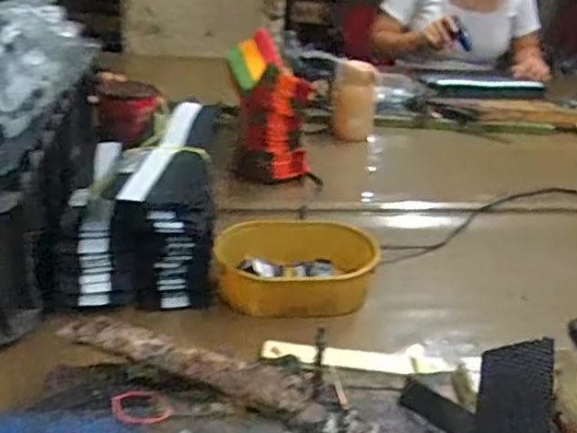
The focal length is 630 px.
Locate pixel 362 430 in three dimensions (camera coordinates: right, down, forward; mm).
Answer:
(56, 163, 474)

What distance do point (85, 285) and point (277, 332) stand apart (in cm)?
21.8

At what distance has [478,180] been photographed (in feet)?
4.161

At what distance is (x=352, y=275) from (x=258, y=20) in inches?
45.01

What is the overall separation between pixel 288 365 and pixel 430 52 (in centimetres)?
131.5

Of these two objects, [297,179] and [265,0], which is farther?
[265,0]

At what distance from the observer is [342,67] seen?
1219mm

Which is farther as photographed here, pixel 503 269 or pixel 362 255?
pixel 503 269

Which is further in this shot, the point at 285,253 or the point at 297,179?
the point at 297,179

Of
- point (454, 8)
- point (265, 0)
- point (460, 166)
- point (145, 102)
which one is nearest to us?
point (145, 102)

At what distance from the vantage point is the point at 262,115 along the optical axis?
3.175 ft

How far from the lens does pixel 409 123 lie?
1.290 m

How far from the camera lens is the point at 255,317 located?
2.374 feet

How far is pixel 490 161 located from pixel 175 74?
901 millimetres

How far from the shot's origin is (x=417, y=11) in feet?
5.978

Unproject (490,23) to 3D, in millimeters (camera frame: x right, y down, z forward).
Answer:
(587, -562, 1807)

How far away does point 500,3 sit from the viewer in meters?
1.781

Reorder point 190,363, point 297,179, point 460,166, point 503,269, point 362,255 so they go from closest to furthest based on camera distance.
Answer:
point 190,363 → point 362,255 → point 503,269 → point 297,179 → point 460,166

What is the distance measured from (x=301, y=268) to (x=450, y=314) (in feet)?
0.622

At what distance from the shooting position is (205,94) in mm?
1752

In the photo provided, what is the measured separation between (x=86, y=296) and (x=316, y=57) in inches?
30.35

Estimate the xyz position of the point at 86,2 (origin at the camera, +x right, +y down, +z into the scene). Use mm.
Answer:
(-655, -696, 2059)

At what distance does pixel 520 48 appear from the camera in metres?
1.792
